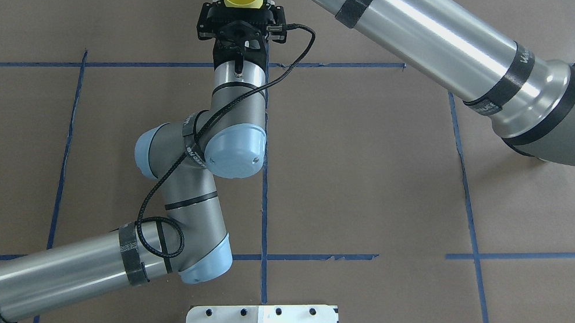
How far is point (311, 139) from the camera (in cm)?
83.6
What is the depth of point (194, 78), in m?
0.888
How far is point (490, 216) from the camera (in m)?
0.789
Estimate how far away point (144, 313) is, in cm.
71.9
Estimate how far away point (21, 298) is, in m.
0.479
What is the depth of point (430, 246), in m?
0.766
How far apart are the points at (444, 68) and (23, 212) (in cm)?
78.9
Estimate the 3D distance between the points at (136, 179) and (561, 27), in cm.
99.7
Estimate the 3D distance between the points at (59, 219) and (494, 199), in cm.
84.3
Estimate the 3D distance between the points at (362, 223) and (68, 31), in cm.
76.7
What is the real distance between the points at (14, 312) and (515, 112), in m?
0.599
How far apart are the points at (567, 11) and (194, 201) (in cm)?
95.4
